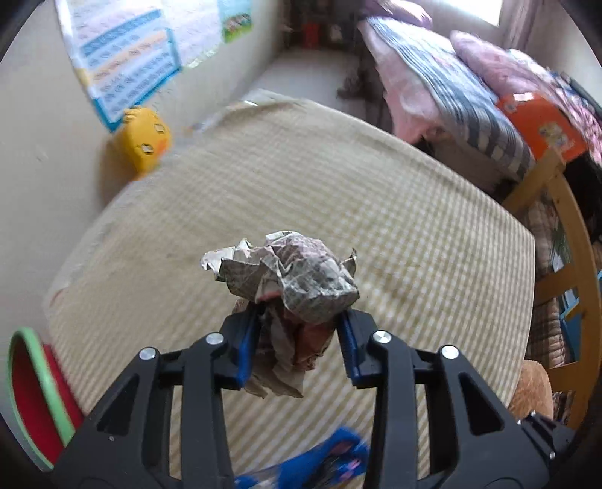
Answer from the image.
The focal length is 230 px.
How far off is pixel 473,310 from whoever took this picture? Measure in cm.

approximately 17.6 centimeters

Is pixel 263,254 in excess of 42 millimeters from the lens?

yep

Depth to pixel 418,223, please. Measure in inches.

approximately 8.8 inches

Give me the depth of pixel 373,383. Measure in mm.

approximately 63 millimeters

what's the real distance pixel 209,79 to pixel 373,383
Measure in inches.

approximately 44.6 inches

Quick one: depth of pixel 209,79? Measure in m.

approximately 0.800 meters

